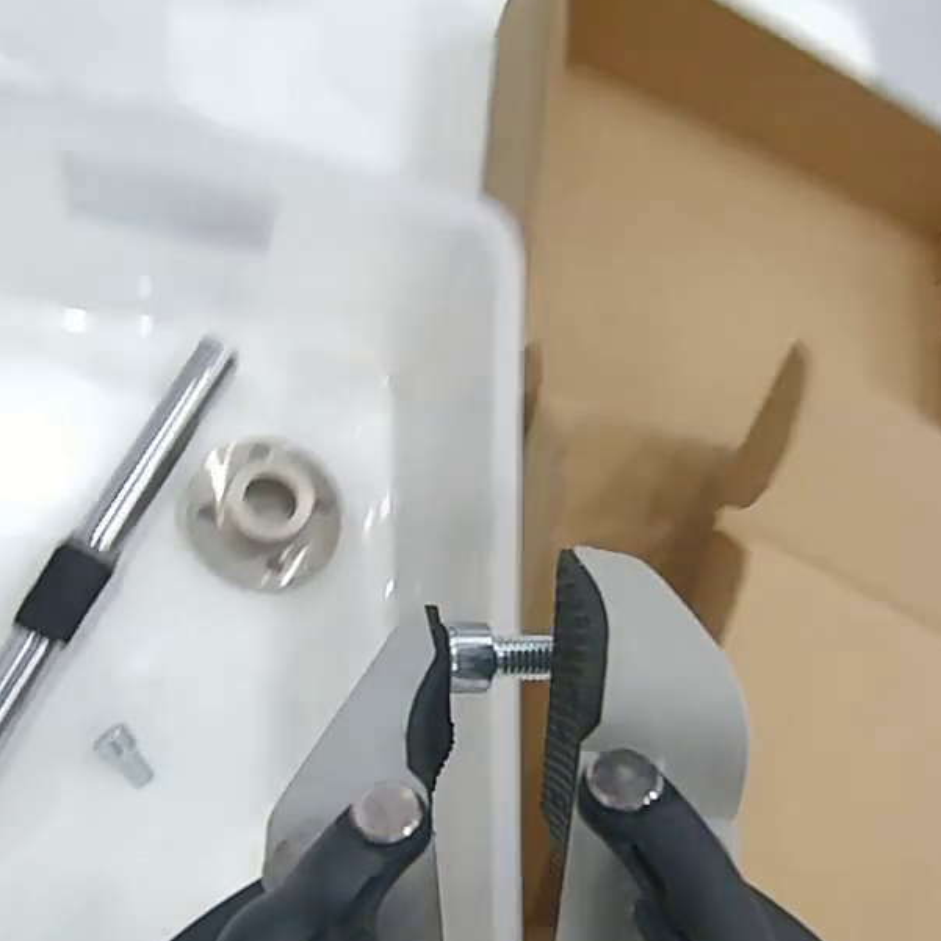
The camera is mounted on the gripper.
Question: Would the round flange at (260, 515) survive a crop that discards the right half of the image? Return JSON.
Answer: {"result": "yes"}

Question: Asked which side of the tiny screw at (115, 746) the round flange is on, which answer would be a lie, right or left? Return JSON.
Answer: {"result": "left"}

Question: The tiny screw at (115, 746) would vanish from the frame earliest under a pan in which direction, left or right? Return JSON.
Answer: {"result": "right"}

